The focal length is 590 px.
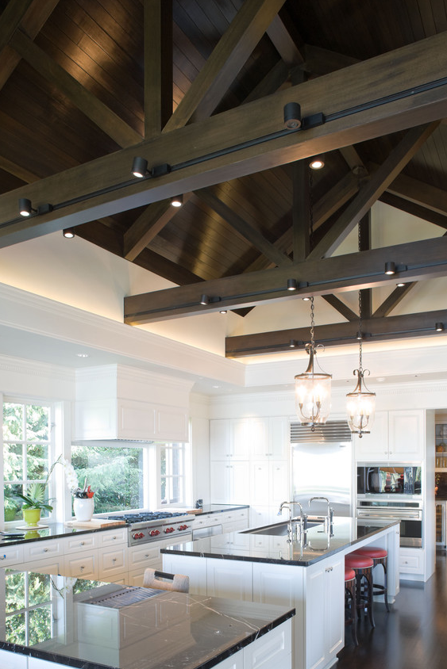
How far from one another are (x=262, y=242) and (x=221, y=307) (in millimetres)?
690

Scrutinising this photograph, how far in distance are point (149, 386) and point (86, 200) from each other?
3786 mm

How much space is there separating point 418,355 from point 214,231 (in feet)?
9.33

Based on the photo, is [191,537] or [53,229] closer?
[53,229]

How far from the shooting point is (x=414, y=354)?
7.03 metres

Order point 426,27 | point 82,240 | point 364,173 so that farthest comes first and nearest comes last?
point 364,173
point 82,240
point 426,27

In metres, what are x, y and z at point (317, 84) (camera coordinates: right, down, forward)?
(0.40, -1.06, 2.50)

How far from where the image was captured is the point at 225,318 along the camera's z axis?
7.97 metres

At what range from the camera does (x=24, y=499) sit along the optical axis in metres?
5.61

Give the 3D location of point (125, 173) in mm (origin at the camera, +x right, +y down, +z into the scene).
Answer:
(-497, -816, 3010)

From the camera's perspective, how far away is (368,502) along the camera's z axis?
7894 millimetres

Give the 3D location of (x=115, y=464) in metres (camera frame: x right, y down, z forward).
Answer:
(-1.32, 1.60, 7.22)

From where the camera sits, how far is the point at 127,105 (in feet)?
16.4

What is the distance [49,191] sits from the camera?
330cm

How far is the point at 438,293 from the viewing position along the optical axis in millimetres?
7288

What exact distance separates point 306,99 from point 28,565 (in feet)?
13.7

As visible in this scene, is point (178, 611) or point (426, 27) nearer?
point (178, 611)

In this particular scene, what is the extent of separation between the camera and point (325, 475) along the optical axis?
8.18m

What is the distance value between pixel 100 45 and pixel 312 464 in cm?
595

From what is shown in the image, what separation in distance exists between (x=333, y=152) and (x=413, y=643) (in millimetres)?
4866

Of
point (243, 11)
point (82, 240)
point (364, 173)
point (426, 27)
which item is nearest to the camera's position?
point (243, 11)

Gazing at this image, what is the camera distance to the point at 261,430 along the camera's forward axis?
8.71 meters

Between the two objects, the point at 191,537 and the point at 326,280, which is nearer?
the point at 326,280
